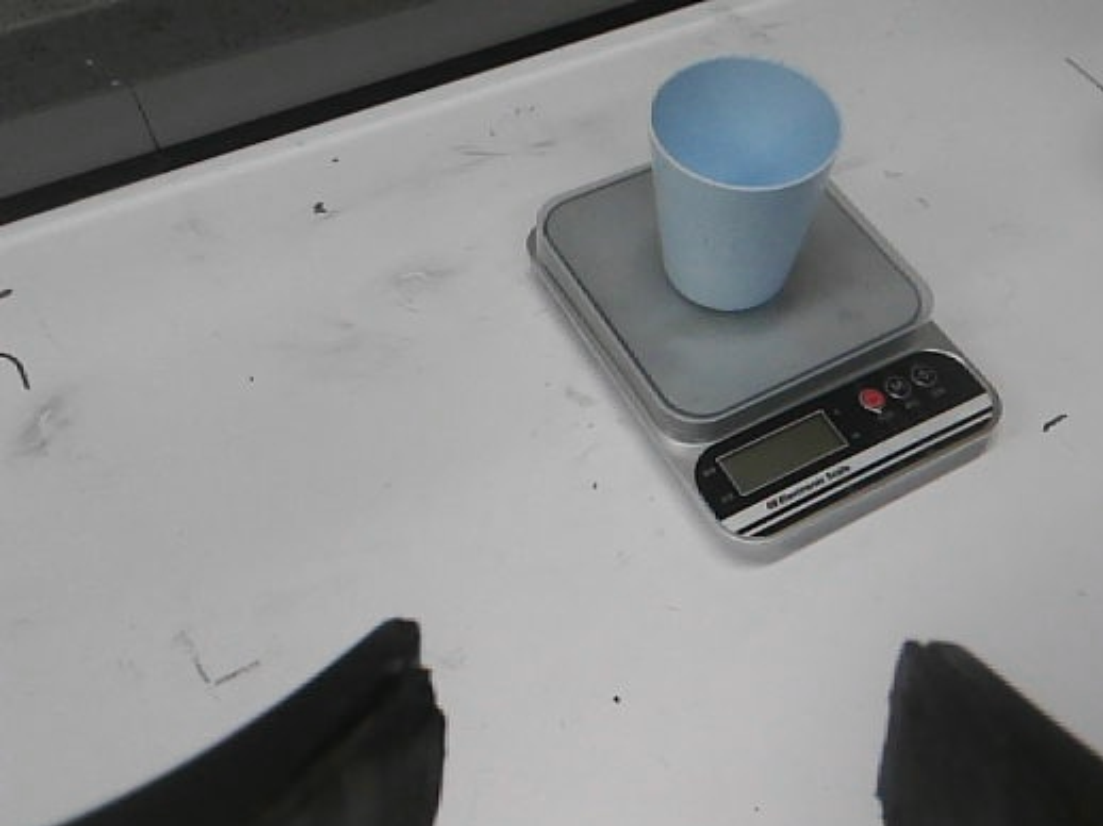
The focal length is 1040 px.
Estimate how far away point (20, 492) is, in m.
0.434
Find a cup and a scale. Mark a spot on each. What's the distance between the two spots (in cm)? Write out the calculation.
Cup: at (746, 133), depth ≈ 43.3 cm
Scale: at (801, 409), depth ≈ 45.2 cm
Gap across the image ≈ 11.6 cm
Depth gap = 45.2 − 43.3 = 1.9 cm
Straight-line distance = √(gap across the image² + depth gap²) = √(11.6² + 1.9²) = 11.8 cm
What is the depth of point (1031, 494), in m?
0.461
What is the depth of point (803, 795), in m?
0.382
